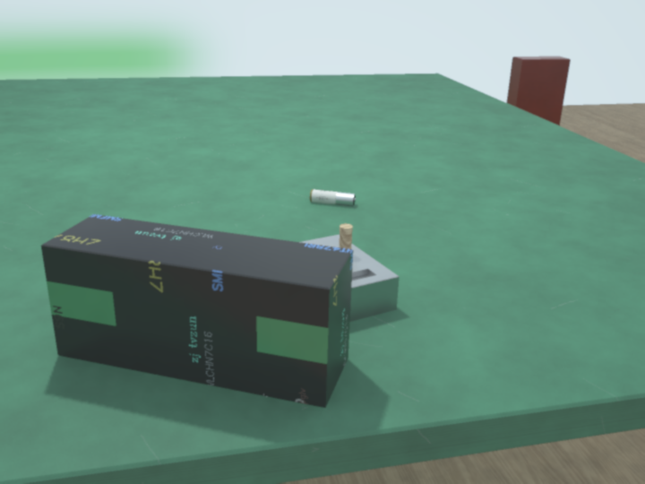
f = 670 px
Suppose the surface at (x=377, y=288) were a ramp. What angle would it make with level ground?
90 degrees

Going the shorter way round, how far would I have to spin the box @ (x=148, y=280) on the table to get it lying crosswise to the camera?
16 degrees

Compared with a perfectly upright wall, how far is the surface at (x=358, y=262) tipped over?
90 degrees

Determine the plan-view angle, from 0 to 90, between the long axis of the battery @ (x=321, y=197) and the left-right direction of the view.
14 degrees

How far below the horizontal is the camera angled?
23 degrees

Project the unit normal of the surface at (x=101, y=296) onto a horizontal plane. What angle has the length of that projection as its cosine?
0 degrees

